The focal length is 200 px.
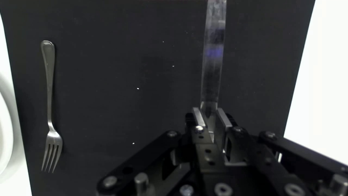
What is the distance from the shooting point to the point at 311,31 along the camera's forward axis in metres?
0.226

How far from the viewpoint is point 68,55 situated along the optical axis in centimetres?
25.9

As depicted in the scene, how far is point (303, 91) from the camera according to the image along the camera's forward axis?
0.806 ft

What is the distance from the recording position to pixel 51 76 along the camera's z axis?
0.879ft

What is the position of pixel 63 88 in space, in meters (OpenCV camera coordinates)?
(-0.152, -0.014, 0.272)

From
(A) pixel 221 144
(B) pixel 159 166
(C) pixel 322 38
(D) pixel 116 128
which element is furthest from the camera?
(D) pixel 116 128

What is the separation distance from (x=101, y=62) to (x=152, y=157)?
0.193 metres

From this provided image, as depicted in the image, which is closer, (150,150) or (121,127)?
(150,150)

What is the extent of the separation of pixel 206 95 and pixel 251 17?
128 mm

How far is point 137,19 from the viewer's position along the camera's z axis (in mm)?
239

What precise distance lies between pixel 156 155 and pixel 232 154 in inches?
2.16

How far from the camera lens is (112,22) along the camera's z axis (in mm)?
242

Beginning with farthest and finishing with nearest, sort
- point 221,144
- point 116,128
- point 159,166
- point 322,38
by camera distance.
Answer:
point 116,128 > point 322,38 > point 221,144 > point 159,166

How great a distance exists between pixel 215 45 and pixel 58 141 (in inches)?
10.66

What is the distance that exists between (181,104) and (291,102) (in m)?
0.137

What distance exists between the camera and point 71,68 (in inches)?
10.37

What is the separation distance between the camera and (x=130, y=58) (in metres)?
0.252

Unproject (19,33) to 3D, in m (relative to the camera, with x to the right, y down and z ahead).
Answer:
(-0.200, -0.084, 0.257)

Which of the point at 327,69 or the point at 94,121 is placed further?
the point at 94,121

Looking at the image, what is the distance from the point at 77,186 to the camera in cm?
31.5

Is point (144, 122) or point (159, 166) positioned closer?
point (159, 166)

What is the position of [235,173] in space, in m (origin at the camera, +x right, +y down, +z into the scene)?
(0.028, 0.035, 0.092)
